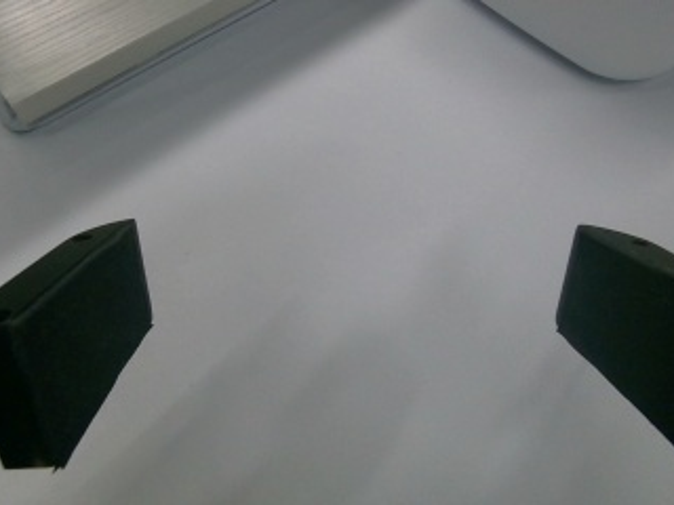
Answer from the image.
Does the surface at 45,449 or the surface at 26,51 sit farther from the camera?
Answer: the surface at 26,51
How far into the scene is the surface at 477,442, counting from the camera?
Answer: 12.0 cm
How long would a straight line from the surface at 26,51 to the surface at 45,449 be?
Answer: 17.3 cm
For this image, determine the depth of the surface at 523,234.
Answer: 15.3 cm
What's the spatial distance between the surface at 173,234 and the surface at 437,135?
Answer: 10.3 cm
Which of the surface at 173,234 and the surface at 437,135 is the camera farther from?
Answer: the surface at 437,135
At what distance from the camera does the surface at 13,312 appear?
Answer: 6.1 cm
